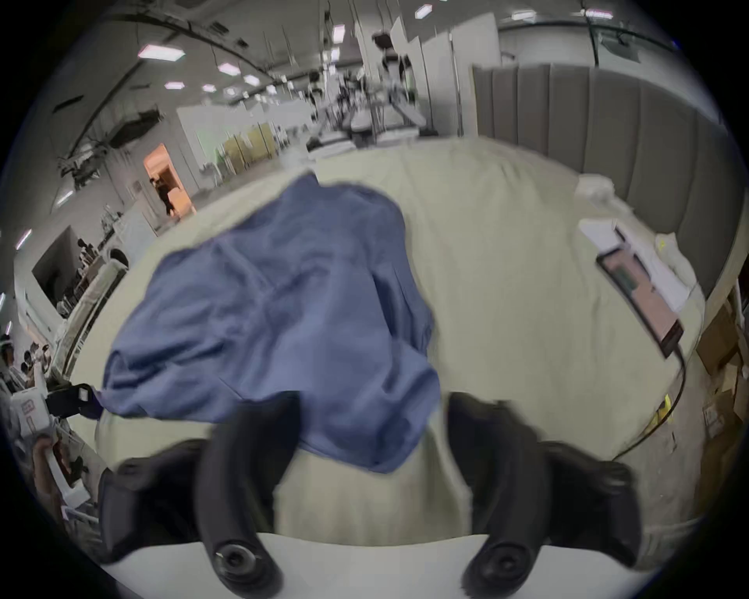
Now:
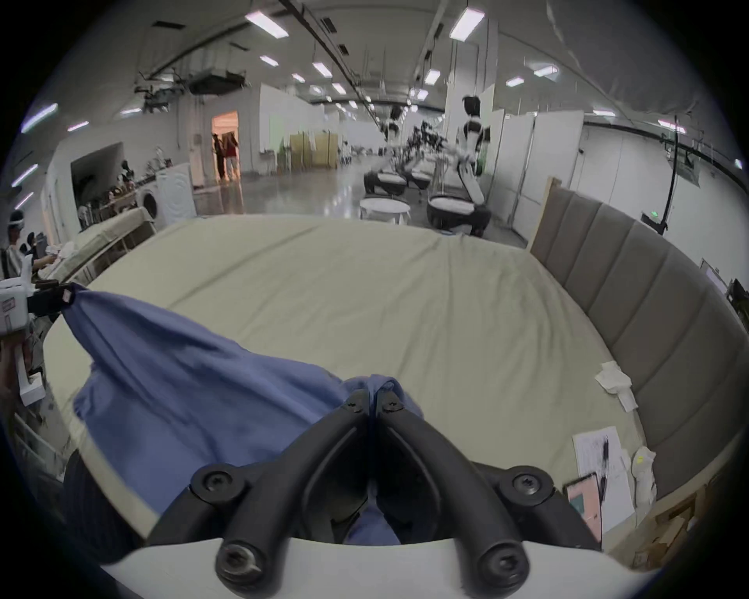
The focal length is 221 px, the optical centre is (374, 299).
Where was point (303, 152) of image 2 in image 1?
[241, 153]
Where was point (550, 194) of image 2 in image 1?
[474, 78]
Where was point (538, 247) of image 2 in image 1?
[483, 127]
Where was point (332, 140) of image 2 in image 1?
[265, 130]
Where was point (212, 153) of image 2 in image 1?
[155, 193]
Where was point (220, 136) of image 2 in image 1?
[157, 176]
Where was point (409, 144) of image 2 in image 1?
[338, 100]
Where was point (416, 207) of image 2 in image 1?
hidden
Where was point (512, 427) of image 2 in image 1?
[505, 218]
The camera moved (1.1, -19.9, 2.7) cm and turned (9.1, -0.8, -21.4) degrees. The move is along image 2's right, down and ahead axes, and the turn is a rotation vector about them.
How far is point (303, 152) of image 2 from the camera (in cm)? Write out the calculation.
Same point in image 1: (241, 153)
Lens distortion: too large to triangulate
Depth by eye ~ 613.0 cm
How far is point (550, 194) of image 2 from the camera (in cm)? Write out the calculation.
Same point in image 1: (474, 78)
Lens distortion: too large to triangulate
Depth by eye ~ 69.6 cm
